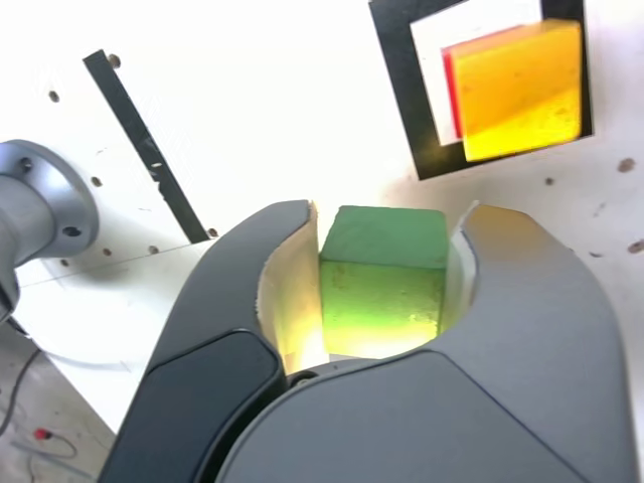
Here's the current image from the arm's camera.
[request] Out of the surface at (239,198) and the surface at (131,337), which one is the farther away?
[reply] The surface at (131,337)
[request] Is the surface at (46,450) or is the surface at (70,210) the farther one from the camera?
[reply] The surface at (46,450)
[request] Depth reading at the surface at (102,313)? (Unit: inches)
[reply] 15.7 inches
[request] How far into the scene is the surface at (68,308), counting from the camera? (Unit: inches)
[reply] 16.1 inches
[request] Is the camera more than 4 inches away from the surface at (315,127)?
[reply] Yep
